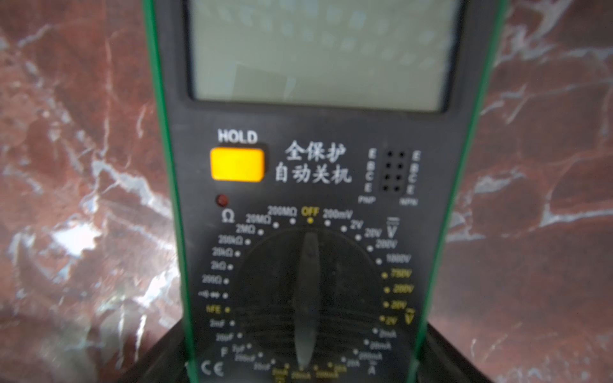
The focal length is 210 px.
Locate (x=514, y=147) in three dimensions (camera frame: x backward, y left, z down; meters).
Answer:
(-0.080, -0.080, -0.016)

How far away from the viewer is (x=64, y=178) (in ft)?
0.290

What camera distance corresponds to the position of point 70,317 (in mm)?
106

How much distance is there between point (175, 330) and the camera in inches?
2.96

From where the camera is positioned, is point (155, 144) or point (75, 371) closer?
point (155, 144)

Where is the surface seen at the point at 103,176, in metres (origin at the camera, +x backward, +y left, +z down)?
(-0.088, 0.080, -0.006)

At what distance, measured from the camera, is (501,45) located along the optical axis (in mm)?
72

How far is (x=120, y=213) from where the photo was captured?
9.1 centimetres

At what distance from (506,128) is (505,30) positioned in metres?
0.030

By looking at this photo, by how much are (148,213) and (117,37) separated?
6.1 centimetres

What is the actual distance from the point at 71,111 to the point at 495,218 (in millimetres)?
171

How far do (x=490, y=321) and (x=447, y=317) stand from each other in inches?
0.79

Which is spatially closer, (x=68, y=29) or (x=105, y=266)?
(x=68, y=29)

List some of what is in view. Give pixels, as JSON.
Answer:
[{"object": "green multimeter", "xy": [315, 166]}]

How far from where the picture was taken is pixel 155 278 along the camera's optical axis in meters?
0.099

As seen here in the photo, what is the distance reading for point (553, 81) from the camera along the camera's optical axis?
7.4 cm

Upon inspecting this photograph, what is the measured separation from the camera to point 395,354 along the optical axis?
0.068m
